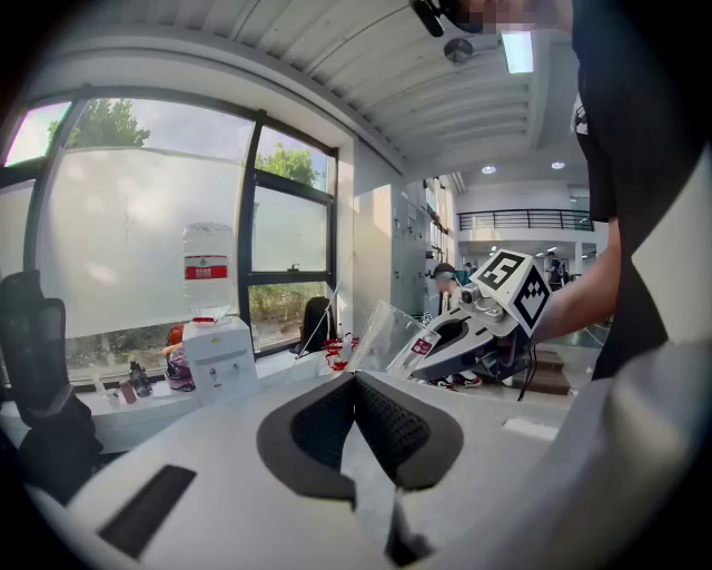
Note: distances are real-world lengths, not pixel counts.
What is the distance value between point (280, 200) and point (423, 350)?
5.330 ft

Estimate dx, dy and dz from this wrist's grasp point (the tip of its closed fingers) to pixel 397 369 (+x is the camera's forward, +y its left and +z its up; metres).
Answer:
(0.036, -0.032, -0.026)

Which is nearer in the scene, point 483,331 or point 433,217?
point 483,331

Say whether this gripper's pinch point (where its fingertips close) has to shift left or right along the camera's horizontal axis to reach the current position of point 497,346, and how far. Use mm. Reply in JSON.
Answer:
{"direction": "right", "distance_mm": 157}

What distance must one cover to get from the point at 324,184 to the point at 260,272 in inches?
48.35

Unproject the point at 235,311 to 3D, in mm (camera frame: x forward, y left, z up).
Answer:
(1130, 928, -207)

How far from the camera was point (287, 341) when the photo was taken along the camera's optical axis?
59.27 inches

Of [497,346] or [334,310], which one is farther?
[334,310]

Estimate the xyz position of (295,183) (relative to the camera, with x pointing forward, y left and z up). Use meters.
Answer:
(1.402, 0.569, 0.963)

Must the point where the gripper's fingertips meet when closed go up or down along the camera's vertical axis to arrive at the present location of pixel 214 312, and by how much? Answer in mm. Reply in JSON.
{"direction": "down", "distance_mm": 74}

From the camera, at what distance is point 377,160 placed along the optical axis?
6.238ft

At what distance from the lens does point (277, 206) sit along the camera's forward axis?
52.33 inches

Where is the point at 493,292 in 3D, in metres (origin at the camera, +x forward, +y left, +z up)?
(0.153, -0.150, -0.008)

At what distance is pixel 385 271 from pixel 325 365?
88.3cm

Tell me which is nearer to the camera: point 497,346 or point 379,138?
point 497,346

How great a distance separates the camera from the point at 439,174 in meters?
2.148

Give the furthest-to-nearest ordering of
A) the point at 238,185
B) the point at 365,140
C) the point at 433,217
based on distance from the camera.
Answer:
the point at 433,217, the point at 365,140, the point at 238,185

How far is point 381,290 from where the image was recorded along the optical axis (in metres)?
1.443

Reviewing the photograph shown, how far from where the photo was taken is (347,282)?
1701mm

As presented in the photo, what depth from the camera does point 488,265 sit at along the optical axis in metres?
0.186

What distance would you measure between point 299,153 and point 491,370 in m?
2.114

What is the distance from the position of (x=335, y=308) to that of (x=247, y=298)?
903mm

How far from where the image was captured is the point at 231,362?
638mm

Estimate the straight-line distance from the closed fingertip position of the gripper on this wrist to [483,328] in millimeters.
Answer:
148

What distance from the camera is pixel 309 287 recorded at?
1741 mm

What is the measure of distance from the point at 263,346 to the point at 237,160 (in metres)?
1.611

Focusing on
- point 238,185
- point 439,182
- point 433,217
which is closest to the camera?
point 238,185
